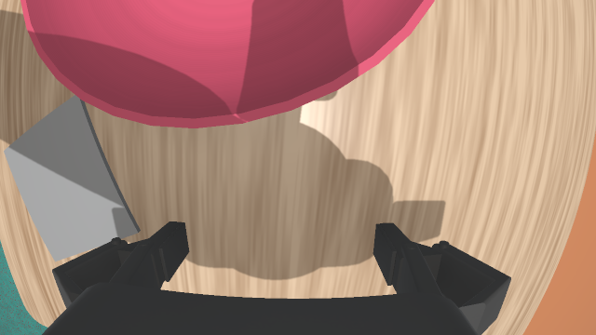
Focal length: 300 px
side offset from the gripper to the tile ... 11.7 centimeters left
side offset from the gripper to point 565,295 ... 25.8 centimeters right
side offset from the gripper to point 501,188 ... 12.7 centimeters right
